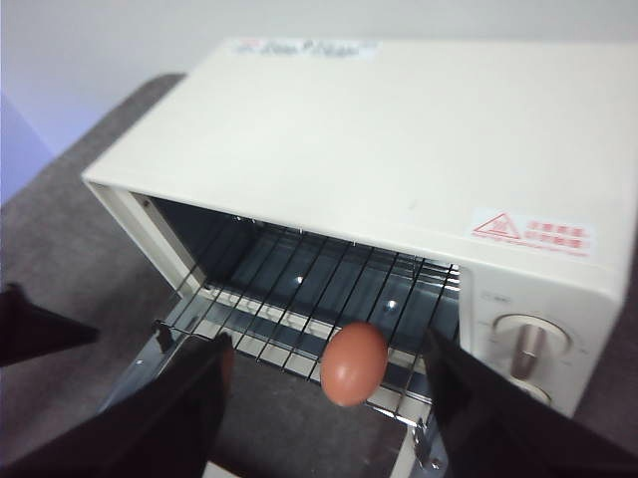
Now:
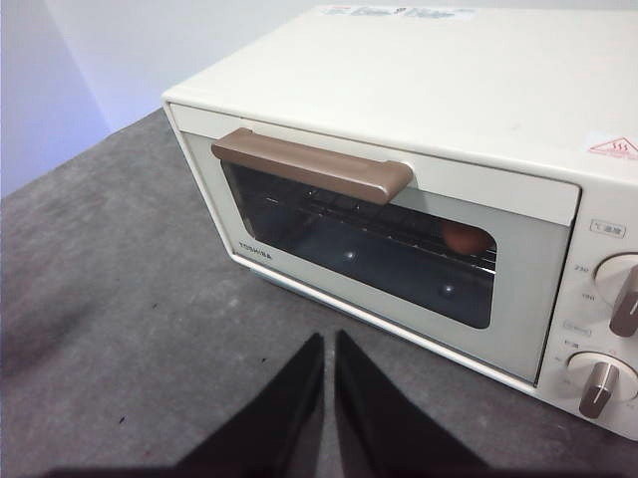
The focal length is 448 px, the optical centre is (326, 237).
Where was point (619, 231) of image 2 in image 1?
[506, 300]
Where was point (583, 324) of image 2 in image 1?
[495, 359]
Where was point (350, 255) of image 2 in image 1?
[298, 280]
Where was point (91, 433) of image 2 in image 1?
out of view
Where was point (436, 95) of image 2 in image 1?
[342, 165]
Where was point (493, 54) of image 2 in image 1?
[394, 106]
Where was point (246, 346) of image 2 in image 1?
hidden
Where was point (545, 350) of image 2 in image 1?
hidden
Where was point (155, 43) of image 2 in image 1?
[72, 55]
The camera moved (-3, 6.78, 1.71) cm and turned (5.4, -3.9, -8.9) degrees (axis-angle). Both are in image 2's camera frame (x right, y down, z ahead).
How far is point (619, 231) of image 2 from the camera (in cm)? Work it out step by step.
In image 1: (506, 300)
Lens distortion: small
With the camera's turn undone = (506, 300) rotated by (-5.4, 3.9, 8.9) degrees = (531, 377)
Disparity in y = 377 - 231 = 146 px
Pixels from centre = 377 - 237 = 140 px
Depth = (focal length * move down - pixels from centre * move ahead) / disparity = (448 * 6.78 - 140 * 1.71) / 146 = (3037.44 - 239.4) / 146 = 2798.04 / 146 = 19.2 cm
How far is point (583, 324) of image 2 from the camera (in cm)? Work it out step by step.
In image 1: (495, 359)
Lens distortion: small
With the camera's turn undone = (495, 359) rotated by (-5.4, 3.9, 8.9) degrees = (511, 439)
Disparity in y = 439 - 324 = 115 px
Pixels from centre = 439 - 237 = 202 px
Depth = (focal length * move down - pixels from centre * move ahead) / disparity = (448 * 6.78 - 202 * 1.71) / 115 = (3037.44 - 345.42) / 115 = 2692.02 / 115 = 23.4 cm
